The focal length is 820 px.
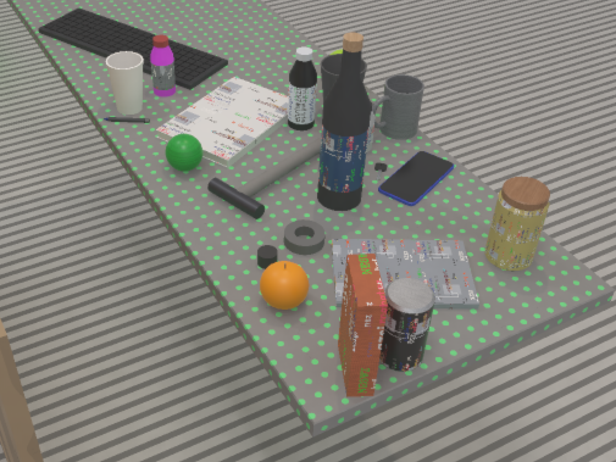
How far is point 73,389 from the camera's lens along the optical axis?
86.26 inches

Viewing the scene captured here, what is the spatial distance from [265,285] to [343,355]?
15.7 centimetres

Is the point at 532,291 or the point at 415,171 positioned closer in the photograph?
the point at 532,291

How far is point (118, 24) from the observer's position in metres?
1.86

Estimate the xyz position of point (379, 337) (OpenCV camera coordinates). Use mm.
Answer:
(89, 132, 1025)

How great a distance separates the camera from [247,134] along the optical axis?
153.8cm

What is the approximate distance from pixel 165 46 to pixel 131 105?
0.435 feet

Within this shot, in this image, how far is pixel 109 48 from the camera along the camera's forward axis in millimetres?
1778

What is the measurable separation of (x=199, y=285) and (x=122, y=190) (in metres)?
0.56

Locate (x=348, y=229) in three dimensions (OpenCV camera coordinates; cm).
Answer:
(6.6, -0.2, 136.5)

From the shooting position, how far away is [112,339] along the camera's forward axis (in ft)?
7.66

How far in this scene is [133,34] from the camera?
1.83 metres

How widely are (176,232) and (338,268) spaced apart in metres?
0.28

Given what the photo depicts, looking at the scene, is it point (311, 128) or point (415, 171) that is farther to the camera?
point (311, 128)

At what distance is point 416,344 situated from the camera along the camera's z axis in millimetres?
1099

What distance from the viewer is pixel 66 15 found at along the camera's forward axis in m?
1.89
